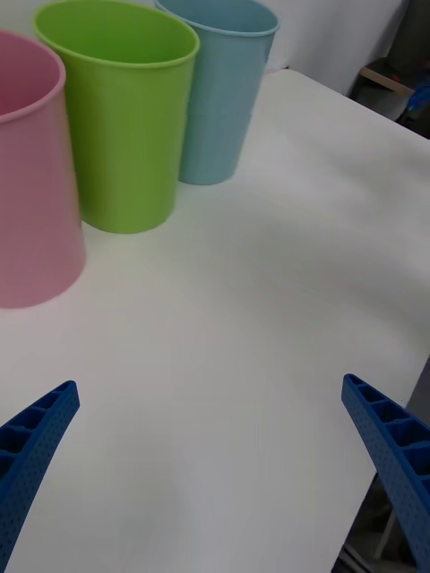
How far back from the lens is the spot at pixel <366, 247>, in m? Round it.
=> The distance between the lens and the spot at pixel <366, 247> is 0.56 metres.
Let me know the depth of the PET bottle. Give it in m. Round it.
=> I don't see any PET bottle in this image.
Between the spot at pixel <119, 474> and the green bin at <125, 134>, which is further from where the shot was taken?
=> In this photo, of the green bin at <125, 134> and the spot at pixel <119, 474>, the more distant one is the green bin at <125, 134>.
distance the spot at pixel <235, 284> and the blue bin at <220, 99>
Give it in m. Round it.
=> Straight-line distance, the spot at pixel <235, 284> to the blue bin at <220, 99>: 0.25 metres.
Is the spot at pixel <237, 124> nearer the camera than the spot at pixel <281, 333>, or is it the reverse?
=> Between the spot at pixel <237, 124> and the spot at pixel <281, 333>, the one more in the foreground is the spot at pixel <281, 333>.
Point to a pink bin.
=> <32, 188>
